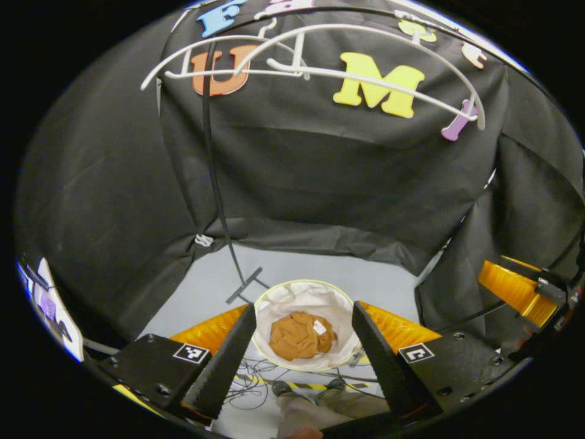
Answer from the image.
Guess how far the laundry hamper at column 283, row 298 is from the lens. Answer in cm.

63.8 centimetres.

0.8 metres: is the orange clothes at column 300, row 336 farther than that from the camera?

No.

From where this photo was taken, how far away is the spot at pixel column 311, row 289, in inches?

23.8 inches.

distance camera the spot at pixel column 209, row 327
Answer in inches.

3.9 inches.

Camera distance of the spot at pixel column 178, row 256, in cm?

109.4 centimetres.

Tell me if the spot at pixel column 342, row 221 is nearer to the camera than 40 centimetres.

No.

